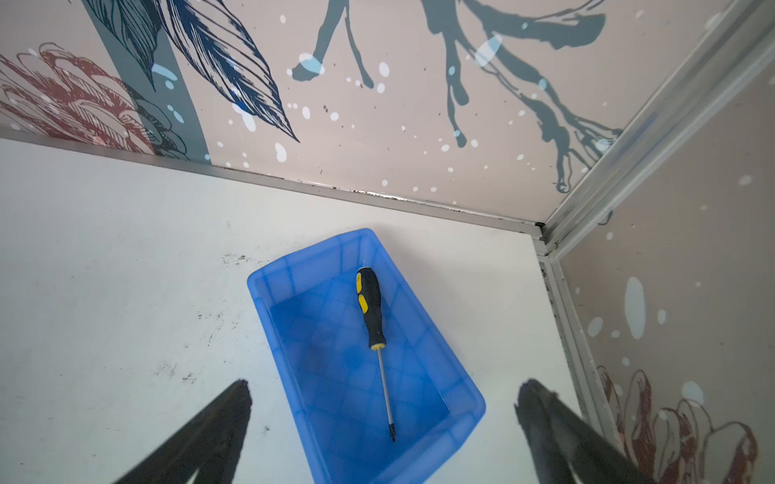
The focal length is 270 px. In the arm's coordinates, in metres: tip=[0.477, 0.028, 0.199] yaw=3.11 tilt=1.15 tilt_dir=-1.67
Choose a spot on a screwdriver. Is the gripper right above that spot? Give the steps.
Screwdriver: pixel (367, 286)
Where the gripper would land: (348, 440)
Offset right in the image ≈ 0.008 m
Offset up in the image ≈ 0.128 m
Image right, in the arm's axes = (cos(yaw), sin(yaw)) = (cos(3.11), sin(3.11)) = (-1.000, 0.032)
Image up, in the arm's axes = (-sin(yaw), cos(yaw)) = (-0.032, -1.000)
Move = offset right × image right + offset up × image up = 0.008 × (-1.000, 0.032) + 0.128 × (-0.032, -1.000) = (-0.012, -0.128) m
Target = tip + move = (0.477, 0.028) + (-0.012, -0.128) = (0.465, -0.100) m
Length of the move = √((-0.012)² + (-0.128)²) = 0.129 m
Lined up (within 0.02 m)? 0.129 ≥ 0.02, so no
